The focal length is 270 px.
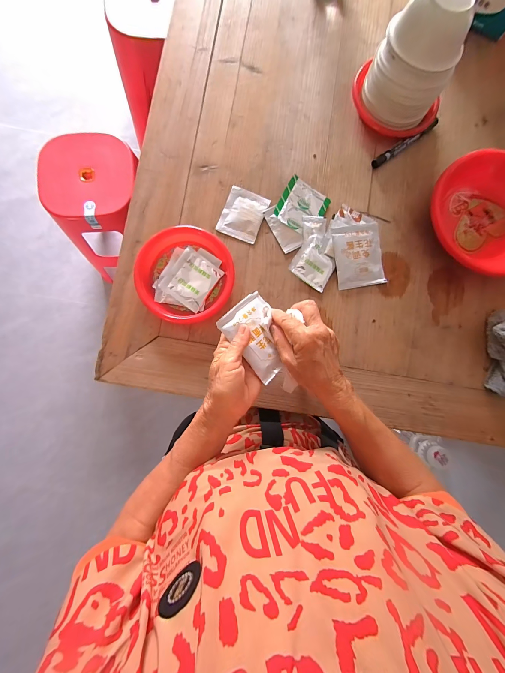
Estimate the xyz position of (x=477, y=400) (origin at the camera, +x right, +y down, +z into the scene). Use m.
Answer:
(0.352, 0.100, 0.416)

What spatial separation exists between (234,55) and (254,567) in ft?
2.29

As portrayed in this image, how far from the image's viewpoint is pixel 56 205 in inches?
31.70

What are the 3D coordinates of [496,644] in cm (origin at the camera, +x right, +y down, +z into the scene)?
(14.9, 18.8, 16.2)

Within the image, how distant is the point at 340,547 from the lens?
0.20 m

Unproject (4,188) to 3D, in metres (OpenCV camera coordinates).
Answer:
(-1.163, -0.696, 1.250)

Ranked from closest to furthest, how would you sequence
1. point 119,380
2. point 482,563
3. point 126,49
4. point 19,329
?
point 482,563
point 119,380
point 126,49
point 19,329

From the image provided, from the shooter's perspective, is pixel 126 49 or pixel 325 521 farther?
pixel 126 49

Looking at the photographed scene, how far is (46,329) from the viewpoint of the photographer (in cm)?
118.3

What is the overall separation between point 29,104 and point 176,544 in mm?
2054

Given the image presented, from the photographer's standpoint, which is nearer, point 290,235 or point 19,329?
point 290,235

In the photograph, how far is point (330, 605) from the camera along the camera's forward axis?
0.536 feet

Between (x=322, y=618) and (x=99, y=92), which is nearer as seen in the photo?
(x=322, y=618)

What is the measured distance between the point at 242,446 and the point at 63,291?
1.20 meters

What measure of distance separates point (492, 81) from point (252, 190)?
1.585 feet

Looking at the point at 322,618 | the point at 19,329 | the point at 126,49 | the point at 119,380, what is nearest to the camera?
the point at 322,618

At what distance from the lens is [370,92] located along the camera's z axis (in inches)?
16.49

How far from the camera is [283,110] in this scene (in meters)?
0.44

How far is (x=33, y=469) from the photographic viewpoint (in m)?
1.15

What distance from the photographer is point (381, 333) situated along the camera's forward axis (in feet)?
1.38

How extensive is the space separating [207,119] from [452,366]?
560 millimetres

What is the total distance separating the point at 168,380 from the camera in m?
0.40

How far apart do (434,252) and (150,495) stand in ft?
1.77
